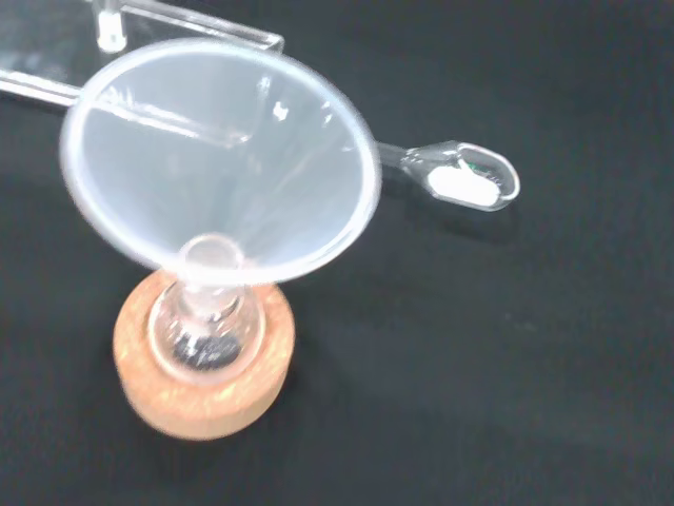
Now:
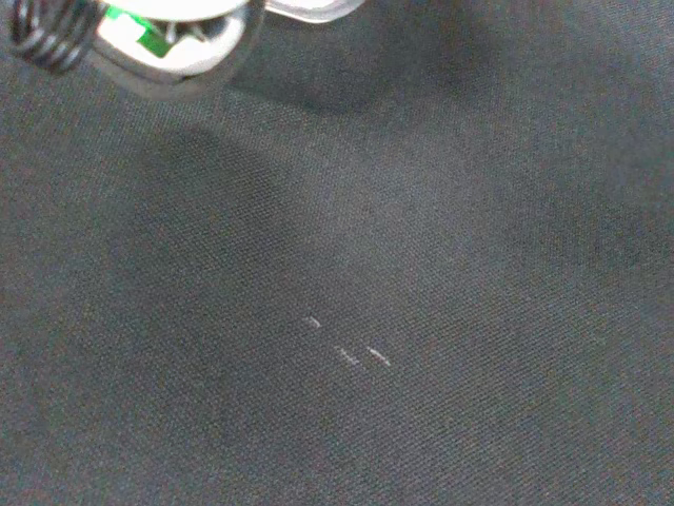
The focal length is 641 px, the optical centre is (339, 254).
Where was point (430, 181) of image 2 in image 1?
[543, 266]
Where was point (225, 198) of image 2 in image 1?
[471, 272]
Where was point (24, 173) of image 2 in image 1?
[405, 264]
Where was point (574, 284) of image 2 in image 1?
[604, 304]
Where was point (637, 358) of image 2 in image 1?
[632, 331]
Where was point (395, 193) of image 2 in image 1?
[531, 270]
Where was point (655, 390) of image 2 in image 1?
[640, 342]
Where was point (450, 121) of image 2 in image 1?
[547, 243]
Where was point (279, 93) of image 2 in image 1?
[482, 234]
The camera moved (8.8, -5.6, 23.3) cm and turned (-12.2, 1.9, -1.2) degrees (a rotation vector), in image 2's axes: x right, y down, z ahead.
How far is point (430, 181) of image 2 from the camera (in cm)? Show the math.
In image 1: (543, 266)
Lens distortion: small
Corrected for the turn = (543, 266) rotated by (12.2, -1.9, 1.2) degrees = (524, 133)
Shift in x = 524 - 430 = 94 px
Pixels from centre = 524 - 339 = 185 px
Depth = (focal length * move right - pixels from centre * move ahead) / shift = (641 * 8.8 - 185 * 23.3) / 94 = (5640.8 - 4310.5) / 94 = 1330.3 / 94 = 14.2 cm
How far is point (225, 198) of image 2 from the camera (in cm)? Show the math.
In image 1: (471, 272)
Lens distortion: small
Corrected for the turn = (471, 272) rotated by (12.2, -1.9, 1.2) degrees = (452, 137)
Shift in x = 452 - 225 = 227 px
Pixels from centre = 452 - 339 = 113 px
Depth = (focal length * move right - pixels from centre * move ahead) / shift = (641 * 8.8 - 113 * 23.3) / 227 = (5640.8 - 2632.9) / 227 = 3007.9 / 227 = 13.3 cm
